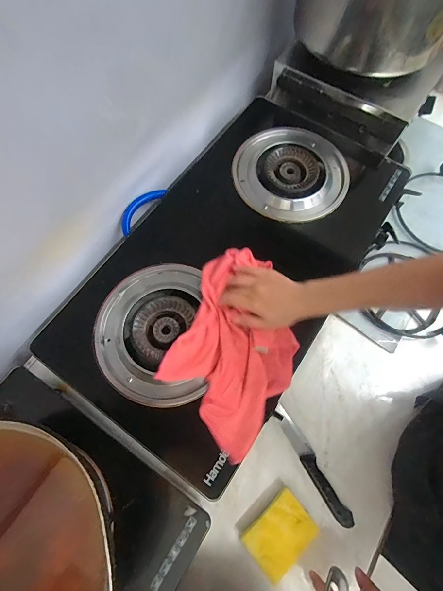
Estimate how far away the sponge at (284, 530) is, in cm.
45.0
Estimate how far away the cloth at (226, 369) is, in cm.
45.5
